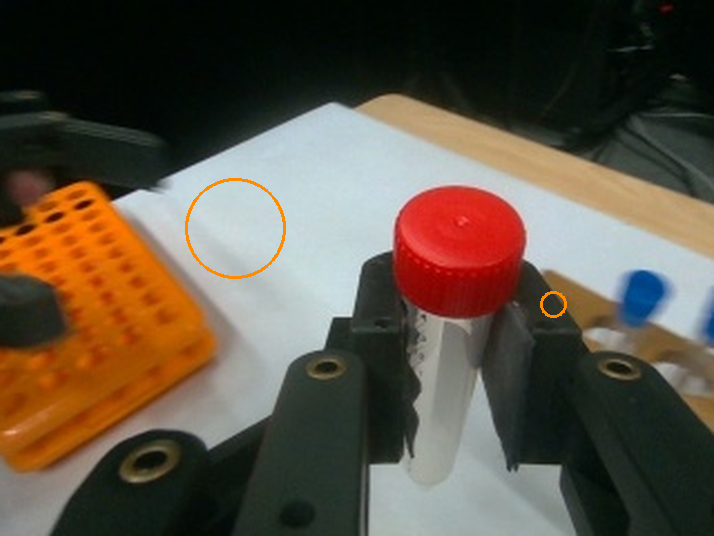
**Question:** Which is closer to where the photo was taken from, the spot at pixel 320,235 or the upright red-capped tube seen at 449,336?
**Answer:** upright red-capped tube seen at 449,336

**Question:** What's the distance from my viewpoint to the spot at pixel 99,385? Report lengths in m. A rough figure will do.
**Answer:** 0.28

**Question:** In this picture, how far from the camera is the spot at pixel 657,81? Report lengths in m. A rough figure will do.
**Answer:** 1.73

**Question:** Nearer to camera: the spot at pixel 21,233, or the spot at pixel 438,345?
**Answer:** spot at pixel 438,345

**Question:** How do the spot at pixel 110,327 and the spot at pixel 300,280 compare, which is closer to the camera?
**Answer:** spot at pixel 110,327

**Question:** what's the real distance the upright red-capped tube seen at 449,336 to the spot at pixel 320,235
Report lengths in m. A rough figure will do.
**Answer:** 0.35

